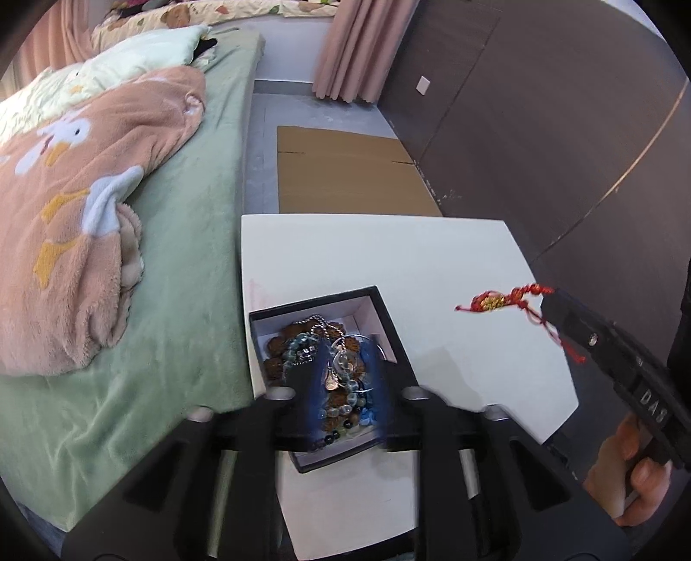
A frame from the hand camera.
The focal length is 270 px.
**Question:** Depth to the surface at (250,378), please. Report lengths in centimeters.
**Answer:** Approximately 21.9 cm.

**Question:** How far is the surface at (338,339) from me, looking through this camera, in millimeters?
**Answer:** Approximately 213 mm.

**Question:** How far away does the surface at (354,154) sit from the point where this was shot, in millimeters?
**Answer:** Approximately 1157 mm.

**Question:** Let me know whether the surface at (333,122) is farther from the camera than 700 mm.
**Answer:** Yes.

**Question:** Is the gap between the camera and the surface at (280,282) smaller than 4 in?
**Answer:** No.

